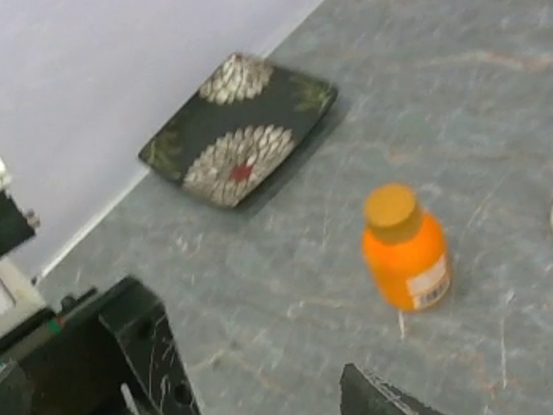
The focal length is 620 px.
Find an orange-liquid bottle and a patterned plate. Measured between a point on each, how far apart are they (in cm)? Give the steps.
Orange-liquid bottle: pixel (404, 239), depth ≈ 46.7 cm
Patterned plate: pixel (255, 108), depth ≈ 74.5 cm
Gap in the image plane ≈ 19.9 cm
Depth gap = 74.5 - 46.7 = 27.8 cm
Distance = sqrt(gap in the image plane^2 + depth gap^2) = sqrt(19.9^2 + 27.8^2) = 34.2 cm
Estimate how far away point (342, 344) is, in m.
0.553
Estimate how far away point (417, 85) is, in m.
0.664
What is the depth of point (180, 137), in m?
0.774
